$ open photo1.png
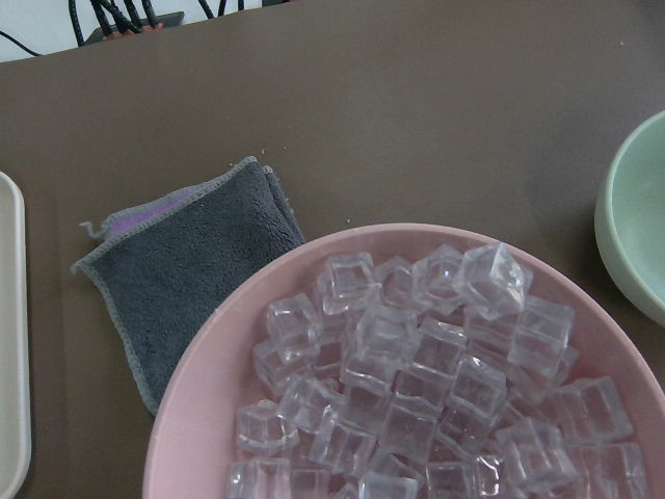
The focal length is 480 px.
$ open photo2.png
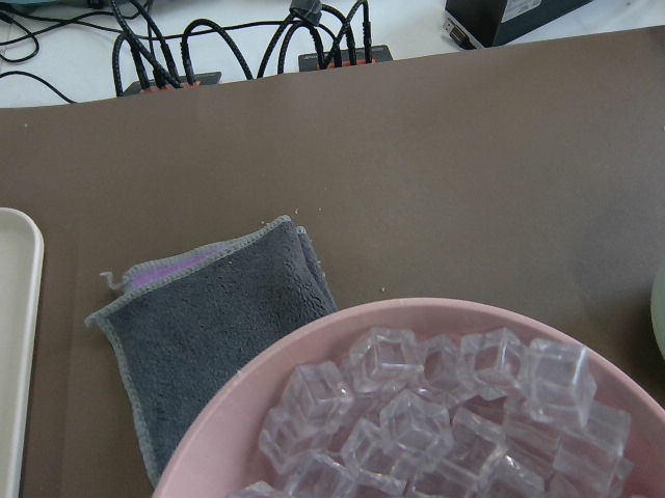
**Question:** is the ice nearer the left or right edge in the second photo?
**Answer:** Right.

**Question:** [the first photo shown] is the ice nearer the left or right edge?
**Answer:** Right.

